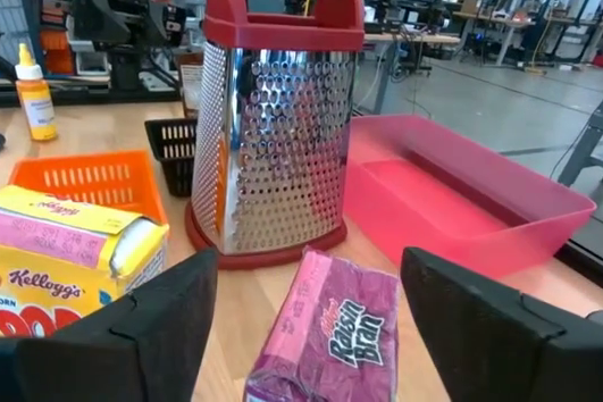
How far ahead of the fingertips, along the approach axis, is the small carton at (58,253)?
1.0 in
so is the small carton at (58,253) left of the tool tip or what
yes
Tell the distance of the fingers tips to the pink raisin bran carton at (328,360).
1.2 in
